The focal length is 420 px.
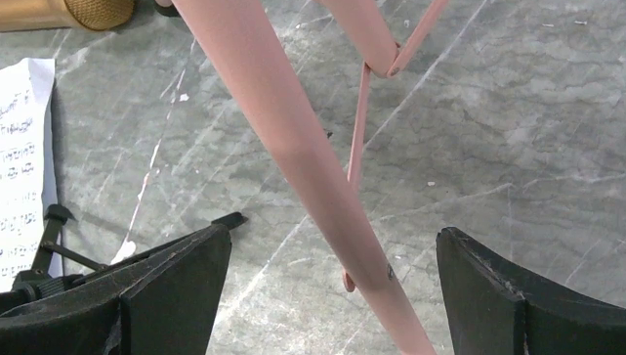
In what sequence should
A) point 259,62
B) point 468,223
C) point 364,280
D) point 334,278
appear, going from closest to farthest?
point 259,62 < point 364,280 < point 468,223 < point 334,278

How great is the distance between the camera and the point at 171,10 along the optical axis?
0.343 meters

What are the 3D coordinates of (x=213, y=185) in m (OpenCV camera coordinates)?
(-0.073, 0.006, 0.321)

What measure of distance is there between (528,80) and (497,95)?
0.065ft

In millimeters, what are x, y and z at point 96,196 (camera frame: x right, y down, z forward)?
(-177, 15, 363)

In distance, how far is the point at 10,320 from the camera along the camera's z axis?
0.070m

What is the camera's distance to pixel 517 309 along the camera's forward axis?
0.075m

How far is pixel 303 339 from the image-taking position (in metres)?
0.280

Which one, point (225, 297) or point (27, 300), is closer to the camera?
point (27, 300)

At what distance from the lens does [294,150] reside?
0.307 feet

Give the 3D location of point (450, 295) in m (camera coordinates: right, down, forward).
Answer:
(0.042, 0.036, 0.125)

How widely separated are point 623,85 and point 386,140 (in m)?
0.140

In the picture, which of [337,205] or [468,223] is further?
[468,223]

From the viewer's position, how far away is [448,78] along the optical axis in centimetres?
26.3

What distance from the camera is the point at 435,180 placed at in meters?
0.259

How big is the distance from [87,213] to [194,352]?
0.289m

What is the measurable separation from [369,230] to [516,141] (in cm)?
16.7

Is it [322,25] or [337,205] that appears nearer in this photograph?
[337,205]

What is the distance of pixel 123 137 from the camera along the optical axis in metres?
0.359

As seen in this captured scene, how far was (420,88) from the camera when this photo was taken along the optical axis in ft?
0.884

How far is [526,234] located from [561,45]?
11.4 centimetres

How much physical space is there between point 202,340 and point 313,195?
58 millimetres

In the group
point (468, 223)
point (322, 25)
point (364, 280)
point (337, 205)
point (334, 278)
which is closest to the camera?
point (337, 205)
